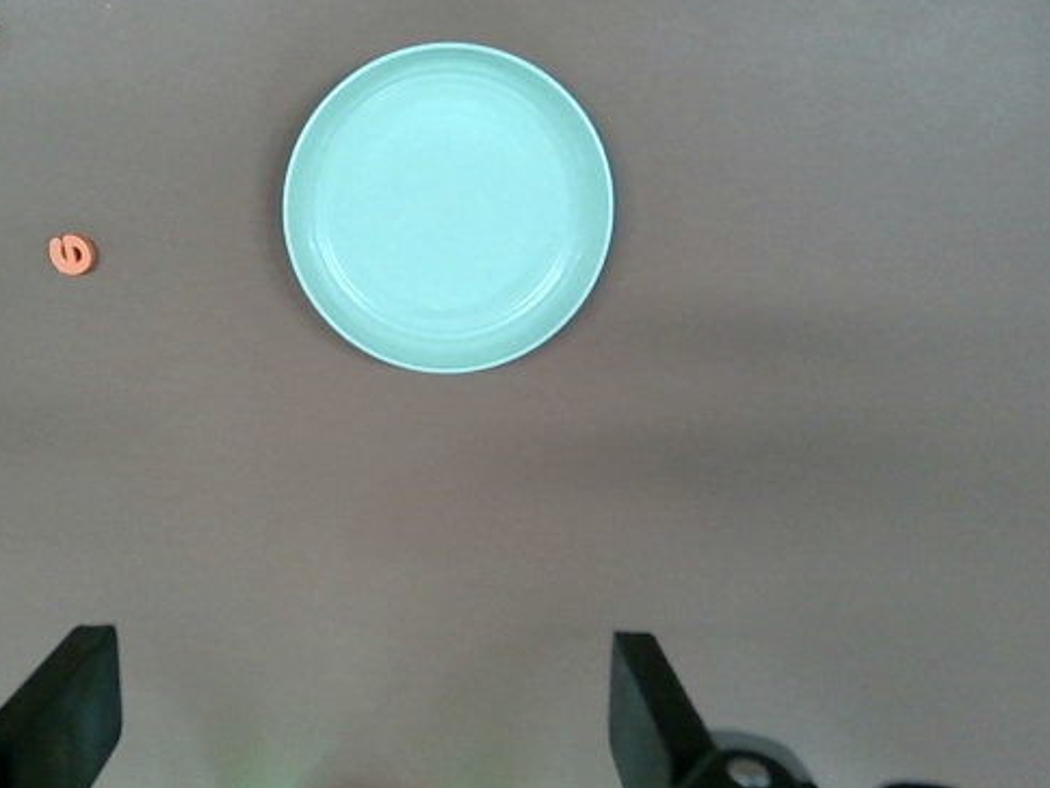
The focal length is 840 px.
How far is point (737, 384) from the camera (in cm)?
56.3
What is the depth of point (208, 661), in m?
0.62
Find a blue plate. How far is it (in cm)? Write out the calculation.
Location: (449, 195)
Opposite edges: (284, 207), (611, 207)
Apparent size = 611 - 284 = 327 px
Physical size ≈ 19.7 cm
Depth = focal length × physical size / apparent size = 840 × 19.7 / 327 = 50.6 cm
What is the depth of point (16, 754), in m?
0.11
